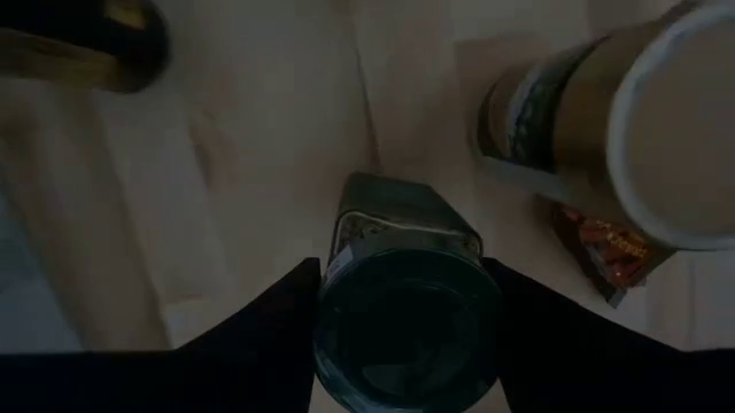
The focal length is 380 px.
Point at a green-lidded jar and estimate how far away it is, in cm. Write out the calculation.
Position in the image: (409, 297)
Edge pixels: (322, 290), (499, 300)
Size in pixels = √((499 - 322)² + (300 - 290)²) = 177 px
True size ≈ 3.9 cm
Distance = focal length · true size / size in pixels = 380 · 3.9 / 177 = 8.4 cm
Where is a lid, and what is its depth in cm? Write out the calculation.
Position in the image: (670, 132)
Edge pixels: (671, 25), (671, 246)
Size in pixels = 246 - 25 = 221 px
True size ≈ 5.0 cm
Distance = focal length · true size / size in pixels = 380 · 5.0 / 221 = 8.6 cm
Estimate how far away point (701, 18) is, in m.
0.080
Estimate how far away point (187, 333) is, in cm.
21.3
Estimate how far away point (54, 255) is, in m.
0.200
